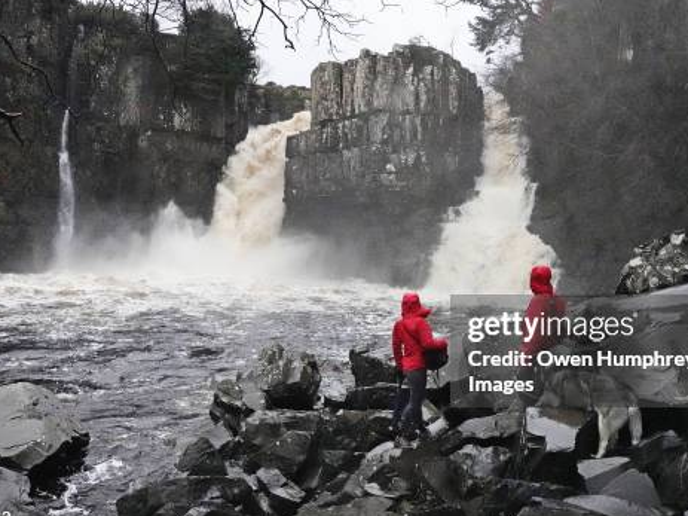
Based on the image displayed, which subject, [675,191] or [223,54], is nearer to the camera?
[675,191]

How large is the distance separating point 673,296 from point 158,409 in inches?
303

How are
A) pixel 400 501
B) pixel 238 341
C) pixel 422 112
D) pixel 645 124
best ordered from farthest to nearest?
pixel 422 112
pixel 645 124
pixel 238 341
pixel 400 501

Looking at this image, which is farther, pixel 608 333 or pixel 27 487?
pixel 608 333

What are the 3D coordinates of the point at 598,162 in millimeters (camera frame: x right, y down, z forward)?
(8340, -3122, 19371)

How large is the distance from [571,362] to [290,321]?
451 inches

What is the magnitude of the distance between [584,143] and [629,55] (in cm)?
304

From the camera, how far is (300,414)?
6923mm

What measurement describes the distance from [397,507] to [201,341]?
387 inches

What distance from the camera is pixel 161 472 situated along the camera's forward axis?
6.91 metres

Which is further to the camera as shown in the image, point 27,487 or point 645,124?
point 645,124

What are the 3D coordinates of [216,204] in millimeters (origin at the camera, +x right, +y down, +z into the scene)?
(-6563, -2759, 31231)

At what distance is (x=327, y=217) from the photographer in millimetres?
30745

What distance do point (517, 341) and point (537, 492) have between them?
12.8ft

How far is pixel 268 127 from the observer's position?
33.1m

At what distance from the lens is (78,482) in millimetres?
6707

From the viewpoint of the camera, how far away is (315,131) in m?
29.8

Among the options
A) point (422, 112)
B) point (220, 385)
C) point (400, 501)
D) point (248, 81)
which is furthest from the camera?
point (248, 81)

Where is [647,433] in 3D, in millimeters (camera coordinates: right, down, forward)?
(2684, 1552, 5212)

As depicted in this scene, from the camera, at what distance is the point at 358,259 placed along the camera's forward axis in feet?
97.3

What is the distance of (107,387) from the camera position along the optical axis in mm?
10388

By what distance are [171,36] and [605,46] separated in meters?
19.0

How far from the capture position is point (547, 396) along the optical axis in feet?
18.5
